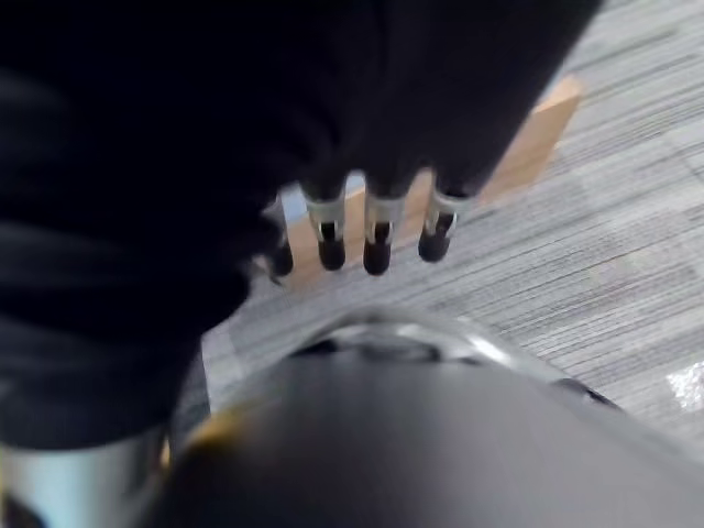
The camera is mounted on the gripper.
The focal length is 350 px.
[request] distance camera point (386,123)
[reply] 83 millimeters
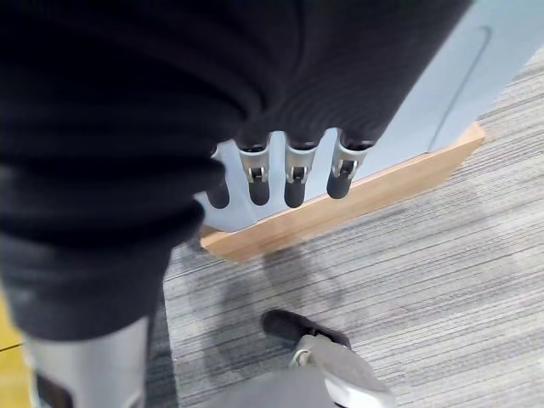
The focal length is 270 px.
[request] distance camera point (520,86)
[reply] 566 millimeters
